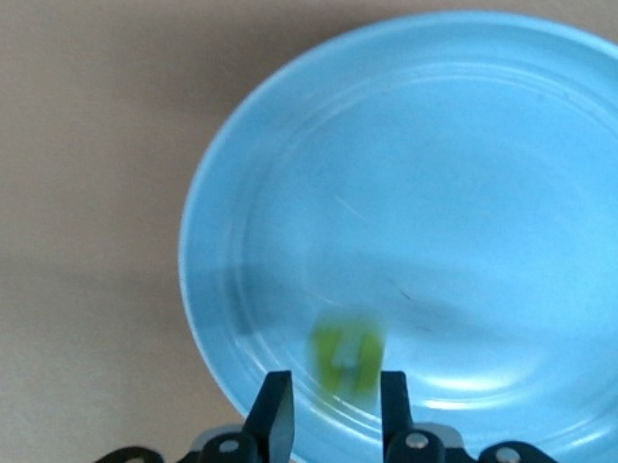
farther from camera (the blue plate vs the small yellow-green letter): The small yellow-green letter
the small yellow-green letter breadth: 2.9 centimetres
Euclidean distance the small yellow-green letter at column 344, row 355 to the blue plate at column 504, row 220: 8.7 centimetres
